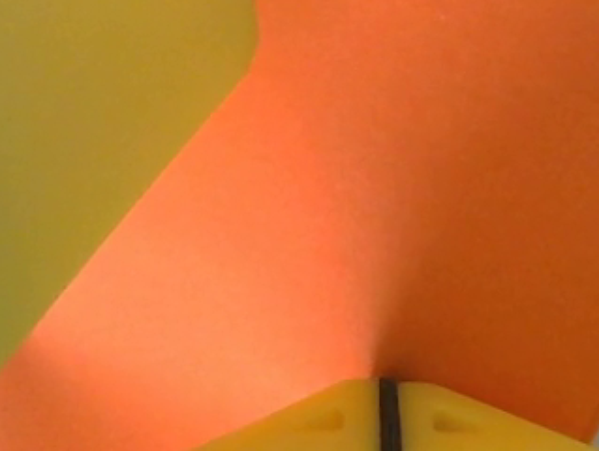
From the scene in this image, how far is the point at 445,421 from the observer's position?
8.0 cm

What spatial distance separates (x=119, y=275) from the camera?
0.368 ft

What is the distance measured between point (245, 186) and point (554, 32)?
1.68 inches

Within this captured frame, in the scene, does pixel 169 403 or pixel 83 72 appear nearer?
pixel 83 72

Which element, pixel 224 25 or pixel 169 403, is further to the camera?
pixel 169 403

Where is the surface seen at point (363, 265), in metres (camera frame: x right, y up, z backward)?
(0.008, -0.005, -0.086)

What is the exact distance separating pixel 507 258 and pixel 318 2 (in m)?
0.03

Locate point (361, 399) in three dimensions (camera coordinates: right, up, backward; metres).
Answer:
(0.007, -0.019, -0.085)

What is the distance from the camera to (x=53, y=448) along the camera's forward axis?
0.14m

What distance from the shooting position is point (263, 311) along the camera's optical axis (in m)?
0.10

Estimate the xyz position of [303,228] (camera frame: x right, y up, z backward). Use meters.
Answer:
(0.001, 0.000, -0.089)

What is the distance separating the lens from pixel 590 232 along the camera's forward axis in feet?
0.23

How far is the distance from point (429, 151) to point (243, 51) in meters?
0.02

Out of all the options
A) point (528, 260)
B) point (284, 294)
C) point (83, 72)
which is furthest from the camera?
point (284, 294)

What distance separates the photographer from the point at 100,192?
0.05 meters

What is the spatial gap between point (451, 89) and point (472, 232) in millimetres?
15

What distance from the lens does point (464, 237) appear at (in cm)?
7.7

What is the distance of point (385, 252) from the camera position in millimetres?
84

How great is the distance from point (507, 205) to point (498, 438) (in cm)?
2.3

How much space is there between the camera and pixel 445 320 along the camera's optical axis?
0.273ft

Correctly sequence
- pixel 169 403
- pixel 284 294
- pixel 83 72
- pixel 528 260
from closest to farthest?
pixel 83 72
pixel 528 260
pixel 284 294
pixel 169 403

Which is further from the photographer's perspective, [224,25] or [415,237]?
[415,237]

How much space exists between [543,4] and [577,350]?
36 mm
